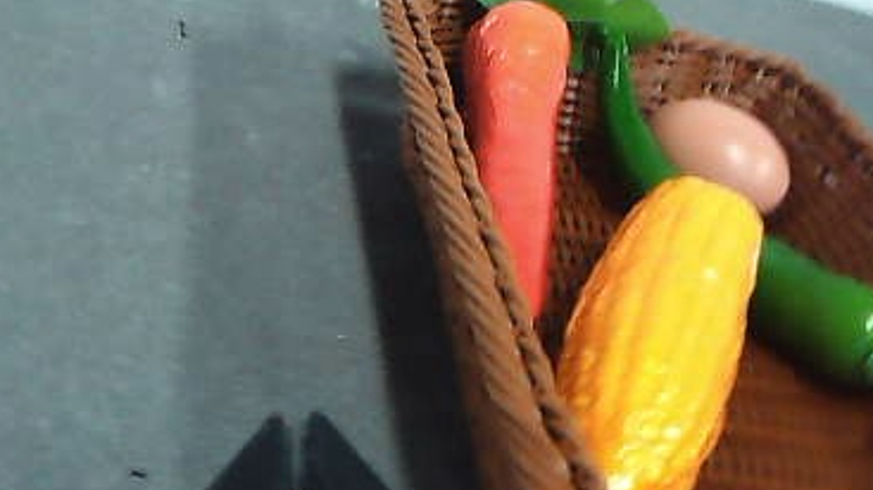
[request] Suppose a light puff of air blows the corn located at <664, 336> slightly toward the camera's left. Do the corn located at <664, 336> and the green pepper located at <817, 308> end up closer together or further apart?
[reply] Further apart
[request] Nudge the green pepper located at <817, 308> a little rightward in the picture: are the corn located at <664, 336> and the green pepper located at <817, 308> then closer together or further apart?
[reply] Further apart
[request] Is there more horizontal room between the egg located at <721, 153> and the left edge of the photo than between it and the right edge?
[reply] Yes
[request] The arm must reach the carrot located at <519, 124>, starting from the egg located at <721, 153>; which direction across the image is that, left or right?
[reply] Left
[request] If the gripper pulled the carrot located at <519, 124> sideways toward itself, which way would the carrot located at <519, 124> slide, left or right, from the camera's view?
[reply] Left
